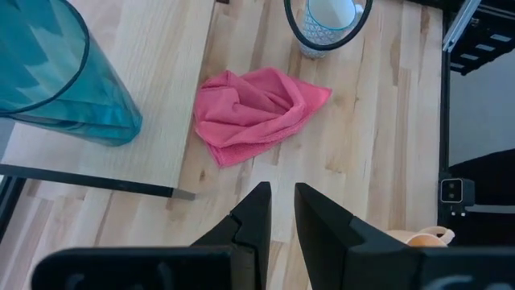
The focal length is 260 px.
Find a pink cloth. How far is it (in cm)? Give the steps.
Position in the image: (254, 107)
Edges: (199, 134), (303, 82)
Span in the image = sqrt((303 - 199)**2 + (134 - 82)**2) = 116 px
Actual span ~ 22.2 cm
Distance = focal length * actual span / span in the image = 260 * 22.2 / 116 = 49.8 cm
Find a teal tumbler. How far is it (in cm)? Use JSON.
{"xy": [65, 96], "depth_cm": 16.4}
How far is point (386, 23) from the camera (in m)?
0.57
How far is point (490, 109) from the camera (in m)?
0.56
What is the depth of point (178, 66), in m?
0.34
